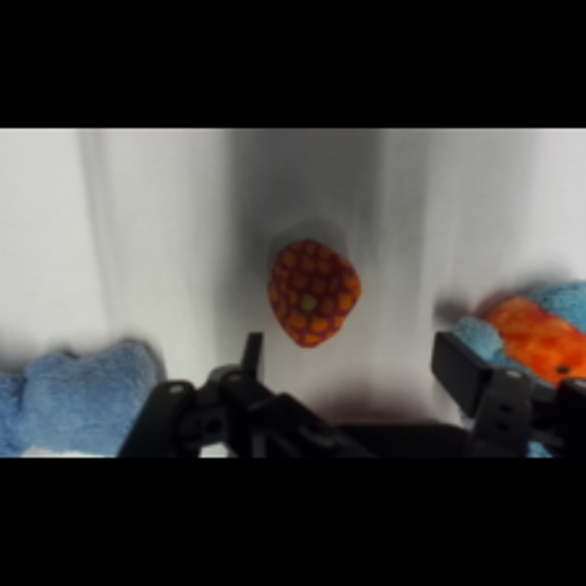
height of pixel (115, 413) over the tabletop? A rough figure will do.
5 cm
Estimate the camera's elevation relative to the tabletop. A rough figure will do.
24 cm
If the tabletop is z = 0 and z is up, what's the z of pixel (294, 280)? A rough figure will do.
3 cm
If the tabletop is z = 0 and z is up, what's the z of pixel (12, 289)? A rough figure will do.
0 cm
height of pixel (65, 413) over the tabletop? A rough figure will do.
5 cm
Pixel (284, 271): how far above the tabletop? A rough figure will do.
3 cm
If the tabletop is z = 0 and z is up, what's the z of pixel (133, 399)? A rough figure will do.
5 cm
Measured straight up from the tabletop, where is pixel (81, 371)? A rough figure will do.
3 cm
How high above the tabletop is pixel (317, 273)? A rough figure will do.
4 cm
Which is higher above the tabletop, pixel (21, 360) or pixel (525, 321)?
pixel (525, 321)
